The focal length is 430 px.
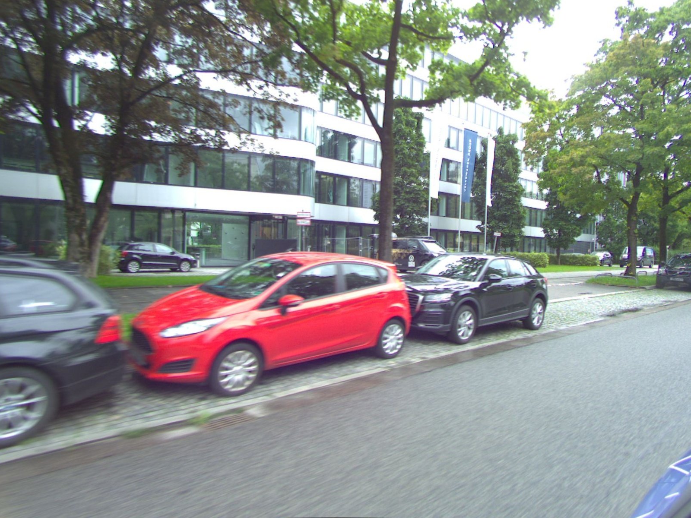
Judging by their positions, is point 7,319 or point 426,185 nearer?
point 7,319

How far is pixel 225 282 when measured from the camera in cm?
558

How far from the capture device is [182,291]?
17.5 ft

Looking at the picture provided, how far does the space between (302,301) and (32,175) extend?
2084 centimetres

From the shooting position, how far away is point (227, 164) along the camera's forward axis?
28.2 meters

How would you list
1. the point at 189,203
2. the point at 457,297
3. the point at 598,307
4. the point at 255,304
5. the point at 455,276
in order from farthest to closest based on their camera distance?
the point at 189,203, the point at 598,307, the point at 455,276, the point at 457,297, the point at 255,304

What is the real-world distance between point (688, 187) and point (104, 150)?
30.0 meters

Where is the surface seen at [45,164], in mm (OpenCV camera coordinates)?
(-9020, -2743, 12715)

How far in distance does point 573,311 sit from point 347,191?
2320cm

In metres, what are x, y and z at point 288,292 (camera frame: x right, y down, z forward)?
(-0.70, 0.39, 5.21)

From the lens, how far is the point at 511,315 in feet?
27.1

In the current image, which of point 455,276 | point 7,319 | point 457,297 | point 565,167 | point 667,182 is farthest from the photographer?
point 667,182

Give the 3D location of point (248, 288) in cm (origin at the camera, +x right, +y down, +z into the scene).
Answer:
(-116, 33, 510)

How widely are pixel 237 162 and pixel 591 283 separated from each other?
19420mm

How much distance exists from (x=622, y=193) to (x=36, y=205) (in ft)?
91.8

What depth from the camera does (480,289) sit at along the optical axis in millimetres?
7617

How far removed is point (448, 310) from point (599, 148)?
1752 cm

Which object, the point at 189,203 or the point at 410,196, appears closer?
the point at 189,203

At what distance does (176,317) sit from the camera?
4.50m

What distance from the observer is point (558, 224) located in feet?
158

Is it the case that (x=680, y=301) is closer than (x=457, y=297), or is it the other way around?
(x=457, y=297)

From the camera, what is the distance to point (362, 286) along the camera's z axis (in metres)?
5.81

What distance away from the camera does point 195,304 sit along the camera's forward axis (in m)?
4.72
